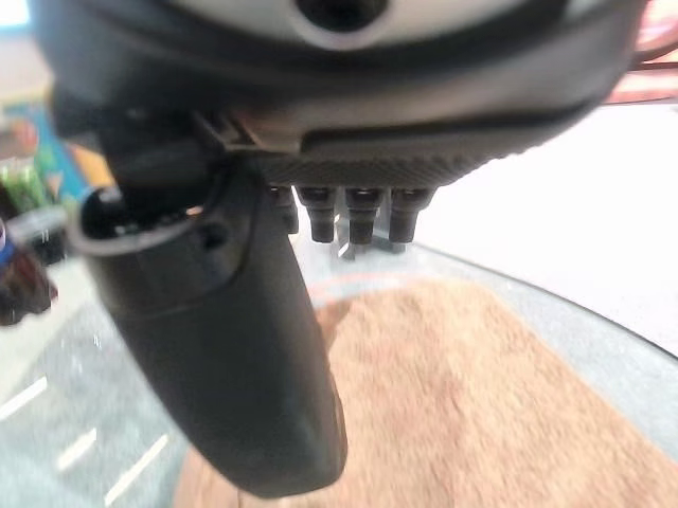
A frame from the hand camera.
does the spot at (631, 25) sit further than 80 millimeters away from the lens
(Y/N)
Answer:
N
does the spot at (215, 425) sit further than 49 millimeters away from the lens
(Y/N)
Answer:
Y
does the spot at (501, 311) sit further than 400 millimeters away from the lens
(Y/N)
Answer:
N
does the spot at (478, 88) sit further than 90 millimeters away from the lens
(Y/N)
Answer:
N
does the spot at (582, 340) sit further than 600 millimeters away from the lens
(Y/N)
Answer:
N
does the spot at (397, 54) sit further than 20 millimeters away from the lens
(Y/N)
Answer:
Y
